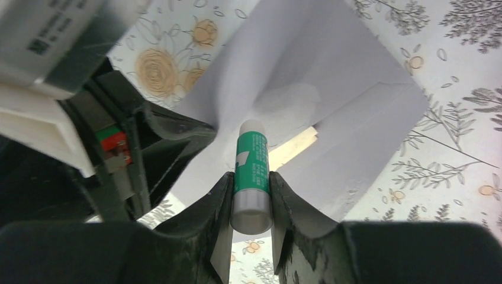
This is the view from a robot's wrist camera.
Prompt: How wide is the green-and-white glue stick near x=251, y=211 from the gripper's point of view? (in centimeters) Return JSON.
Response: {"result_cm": 1.7}

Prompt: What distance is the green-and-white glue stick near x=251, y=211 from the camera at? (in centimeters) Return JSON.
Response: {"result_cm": 11.2}

